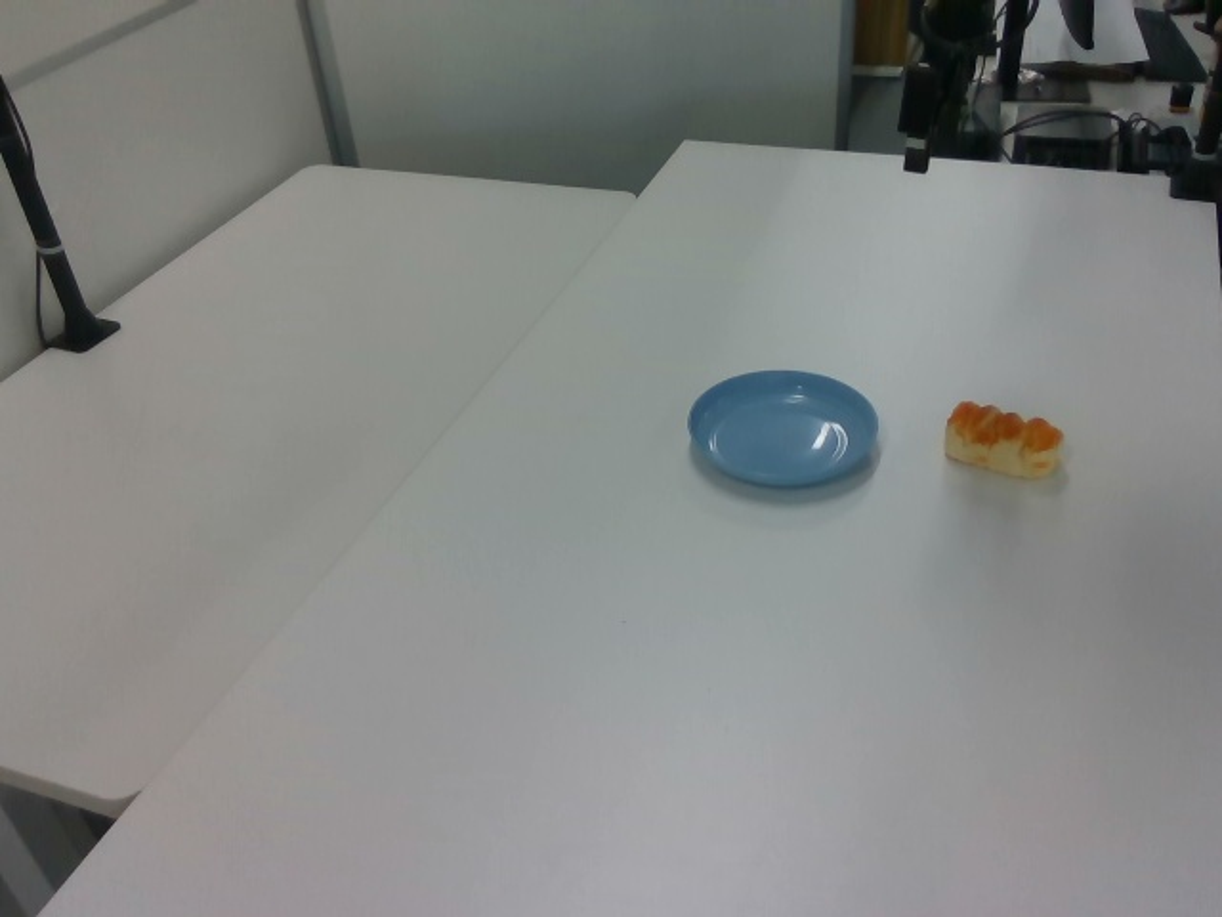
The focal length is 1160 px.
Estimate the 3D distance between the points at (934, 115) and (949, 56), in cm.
5.1
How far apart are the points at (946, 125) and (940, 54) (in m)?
0.13
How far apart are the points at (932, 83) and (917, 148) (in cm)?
6.8
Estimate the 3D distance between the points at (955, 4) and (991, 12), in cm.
4.1
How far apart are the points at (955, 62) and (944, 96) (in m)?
0.03
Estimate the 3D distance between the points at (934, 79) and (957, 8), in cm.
6.0
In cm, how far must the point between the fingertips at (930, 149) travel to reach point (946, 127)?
4.4
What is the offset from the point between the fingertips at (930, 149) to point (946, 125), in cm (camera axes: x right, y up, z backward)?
2.1, 3.0, -2.4
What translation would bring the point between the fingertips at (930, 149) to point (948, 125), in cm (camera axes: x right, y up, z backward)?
2.3, 3.0, -2.3
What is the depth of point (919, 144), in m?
1.04
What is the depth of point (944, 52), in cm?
100.6
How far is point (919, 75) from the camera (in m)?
0.99
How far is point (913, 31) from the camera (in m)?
1.01
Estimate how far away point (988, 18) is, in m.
0.99
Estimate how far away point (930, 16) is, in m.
0.99
